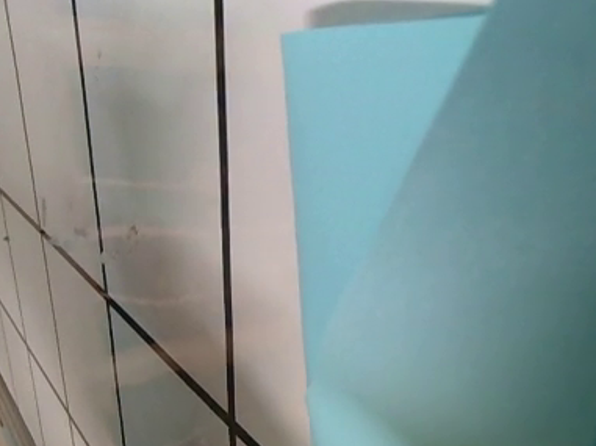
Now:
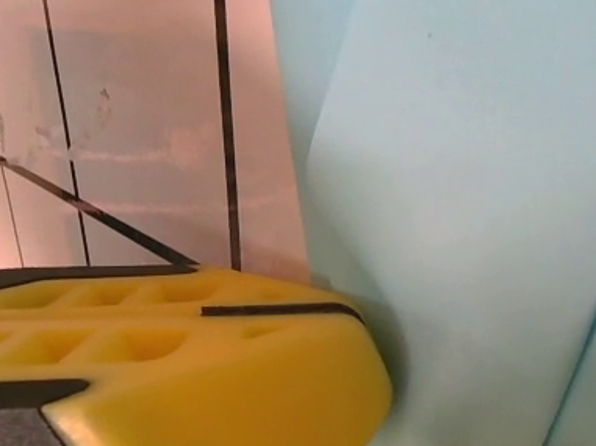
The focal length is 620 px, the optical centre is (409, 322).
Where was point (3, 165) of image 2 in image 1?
[43, 236]
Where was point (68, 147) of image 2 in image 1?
[100, 252]
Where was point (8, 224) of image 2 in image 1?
[44, 285]
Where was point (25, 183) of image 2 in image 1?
[62, 261]
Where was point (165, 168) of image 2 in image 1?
[180, 306]
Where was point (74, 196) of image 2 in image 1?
[103, 290]
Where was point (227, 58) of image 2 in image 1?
[232, 251]
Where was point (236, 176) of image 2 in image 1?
[236, 339]
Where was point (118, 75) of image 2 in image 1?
[145, 219]
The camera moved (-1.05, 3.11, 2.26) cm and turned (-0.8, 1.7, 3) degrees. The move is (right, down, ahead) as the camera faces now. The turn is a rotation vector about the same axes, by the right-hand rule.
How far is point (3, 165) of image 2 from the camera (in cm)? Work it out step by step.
Match in image 1: (43, 236)
Lens distortion: small
Corrected for the turn = (43, 236) rotated by (0.8, -1.7, -3) degrees = (13, 246)
Disparity in y = 246 - 165 = 81 px
Pixels from centre = 246 - 322 = -76 px
Depth = (focal length * move down - pixels from centre * move ahead) / disparity = (620 * 3.11 - (-76) * 2.26) / 81 = (1928.2 - (-171.76)) / 81 = 2099.96 / 81 = 25.9 cm
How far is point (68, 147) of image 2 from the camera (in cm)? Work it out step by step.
Match in image 1: (100, 252)
Lens distortion: small
Corrected for the turn = (100, 252) rotated by (0.8, -1.7, -3) degrees = (73, 259)
Disparity in y = 259 - 147 = 112 px
Pixels from centre = 259 - 322 = -63 px
Depth = (focal length * move down - pixels from centre * move ahead) / disparity = (620 * 3.11 - (-63) * 2.26) / 112 = (1928.2 - (-142.38)) / 112 = 2070.58 / 112 = 18.5 cm
